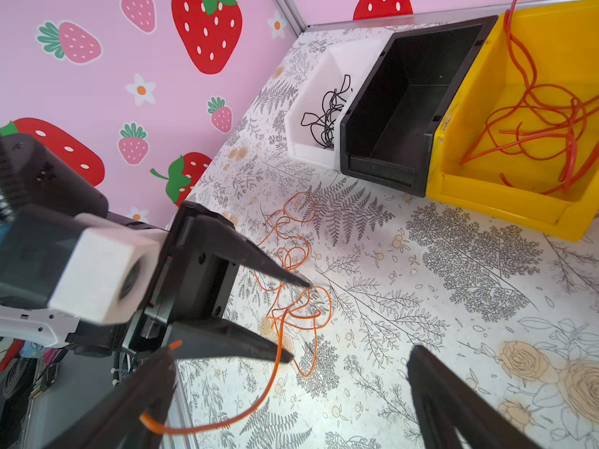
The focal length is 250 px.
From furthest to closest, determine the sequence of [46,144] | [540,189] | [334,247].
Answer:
1. [46,144]
2. [334,247]
3. [540,189]

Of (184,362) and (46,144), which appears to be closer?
(184,362)

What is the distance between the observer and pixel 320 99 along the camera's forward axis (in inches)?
17.28

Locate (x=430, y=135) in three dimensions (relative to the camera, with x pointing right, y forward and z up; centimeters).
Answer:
(12.9, 25.2, 8.3)

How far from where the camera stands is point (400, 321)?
276mm

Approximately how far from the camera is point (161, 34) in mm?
554

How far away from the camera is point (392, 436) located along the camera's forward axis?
244 millimetres

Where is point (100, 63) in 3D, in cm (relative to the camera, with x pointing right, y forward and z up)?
(-42.8, 51.9, 32.6)

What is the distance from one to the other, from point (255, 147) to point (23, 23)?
46.4cm

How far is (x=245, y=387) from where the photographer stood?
35.2 centimetres

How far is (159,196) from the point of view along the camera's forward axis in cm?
71.0

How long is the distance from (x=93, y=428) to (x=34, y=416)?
1.02m

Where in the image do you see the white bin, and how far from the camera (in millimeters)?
(309, 152), 402 millimeters

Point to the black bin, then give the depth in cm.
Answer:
[383,171], 31.3 cm

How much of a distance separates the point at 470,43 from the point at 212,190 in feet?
1.77

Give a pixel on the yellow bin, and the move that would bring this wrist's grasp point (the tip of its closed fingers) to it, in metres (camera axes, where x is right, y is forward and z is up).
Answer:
[499, 202], offset (0.185, 0.138, 0.067)

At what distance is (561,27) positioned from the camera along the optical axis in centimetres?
23.4

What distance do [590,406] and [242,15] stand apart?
0.84 meters

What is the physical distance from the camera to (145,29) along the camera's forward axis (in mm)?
535
